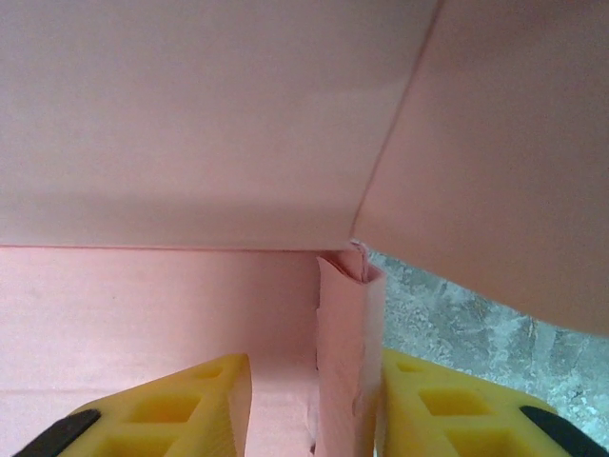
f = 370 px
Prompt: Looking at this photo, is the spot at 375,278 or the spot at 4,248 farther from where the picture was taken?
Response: The spot at 4,248.

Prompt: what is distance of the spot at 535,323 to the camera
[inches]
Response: 4.7in.

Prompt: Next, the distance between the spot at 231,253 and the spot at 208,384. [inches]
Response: 1.6in.

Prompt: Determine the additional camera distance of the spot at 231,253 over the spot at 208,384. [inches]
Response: 1.3in.

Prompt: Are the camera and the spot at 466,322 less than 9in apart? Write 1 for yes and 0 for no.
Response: 1

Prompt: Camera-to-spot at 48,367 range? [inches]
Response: 4.2in.

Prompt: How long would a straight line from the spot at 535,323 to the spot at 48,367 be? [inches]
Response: 5.9in.

